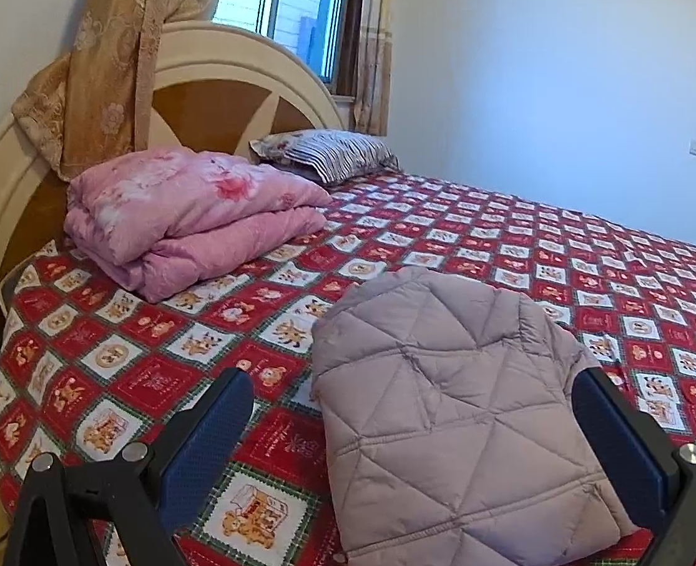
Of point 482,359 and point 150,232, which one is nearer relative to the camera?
point 482,359

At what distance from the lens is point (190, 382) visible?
42.8 centimetres

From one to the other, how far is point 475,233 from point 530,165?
1.37 meters

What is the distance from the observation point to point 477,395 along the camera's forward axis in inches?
11.85

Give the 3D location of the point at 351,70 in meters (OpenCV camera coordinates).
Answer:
(-0.017, -1.124, 1.835)

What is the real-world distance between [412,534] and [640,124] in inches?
95.50

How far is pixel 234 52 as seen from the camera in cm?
107.1

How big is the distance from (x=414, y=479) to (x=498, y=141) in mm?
2224

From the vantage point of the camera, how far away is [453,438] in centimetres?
26.6

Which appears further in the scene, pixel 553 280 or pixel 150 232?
pixel 553 280

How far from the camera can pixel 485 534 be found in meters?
0.20

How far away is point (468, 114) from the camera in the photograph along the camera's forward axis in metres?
2.07

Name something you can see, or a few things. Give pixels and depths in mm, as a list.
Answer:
- folded pink quilt (189, 214): 629 mm
- round headboard (206, 109): 1087 mm
- striped pillow (332, 152): 1282 mm
- red checked bedspread (655, 277): 811 mm
- pale mauve quilted jacket (458, 420): 280 mm

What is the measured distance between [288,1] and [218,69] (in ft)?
2.22

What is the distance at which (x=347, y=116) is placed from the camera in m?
1.98

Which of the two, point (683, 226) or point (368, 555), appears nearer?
point (368, 555)

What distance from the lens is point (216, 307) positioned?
0.59 metres

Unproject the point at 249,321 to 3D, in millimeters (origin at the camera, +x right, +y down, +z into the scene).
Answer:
(-147, 57, 560)
